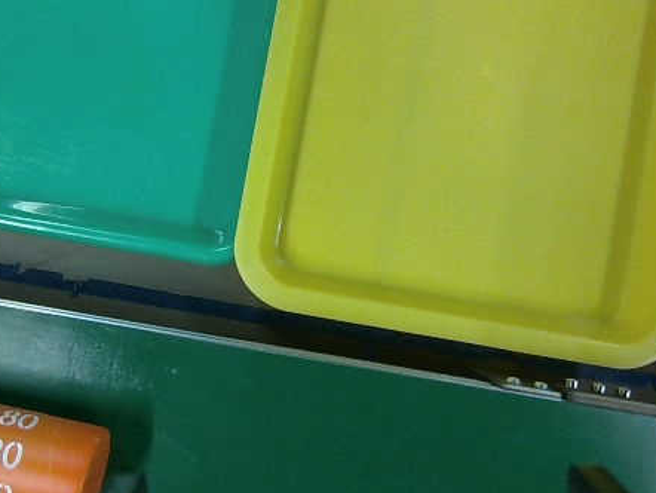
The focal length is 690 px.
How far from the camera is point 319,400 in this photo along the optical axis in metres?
0.348

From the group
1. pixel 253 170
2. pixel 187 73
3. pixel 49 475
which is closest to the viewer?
pixel 49 475

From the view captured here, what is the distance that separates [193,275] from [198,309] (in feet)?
0.068

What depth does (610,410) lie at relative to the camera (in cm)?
35.7

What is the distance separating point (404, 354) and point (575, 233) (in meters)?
0.127

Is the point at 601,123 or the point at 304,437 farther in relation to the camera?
the point at 601,123

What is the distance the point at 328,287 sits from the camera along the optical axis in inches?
15.73

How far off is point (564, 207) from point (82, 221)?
0.287m

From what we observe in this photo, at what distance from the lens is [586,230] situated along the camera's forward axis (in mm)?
426

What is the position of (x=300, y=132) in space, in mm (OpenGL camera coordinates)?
(-17, 68, -414)

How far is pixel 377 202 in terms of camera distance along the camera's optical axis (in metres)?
0.418

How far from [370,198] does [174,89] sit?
13.5cm

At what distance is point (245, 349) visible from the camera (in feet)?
1.135

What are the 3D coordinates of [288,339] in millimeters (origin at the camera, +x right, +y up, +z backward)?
(-24, -56, -415)

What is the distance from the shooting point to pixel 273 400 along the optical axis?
1.137 ft

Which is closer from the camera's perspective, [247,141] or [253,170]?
[253,170]

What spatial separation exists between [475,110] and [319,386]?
19.5cm

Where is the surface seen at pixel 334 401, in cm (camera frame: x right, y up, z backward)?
(0.3, -7.8, -34.8)

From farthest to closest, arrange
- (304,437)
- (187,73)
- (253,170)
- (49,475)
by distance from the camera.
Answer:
(187,73), (253,170), (304,437), (49,475)

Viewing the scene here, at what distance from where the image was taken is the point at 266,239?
1.300ft

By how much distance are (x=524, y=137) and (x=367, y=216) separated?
10.8 cm

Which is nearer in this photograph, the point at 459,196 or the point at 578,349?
the point at 578,349

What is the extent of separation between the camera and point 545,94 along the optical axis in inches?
16.77
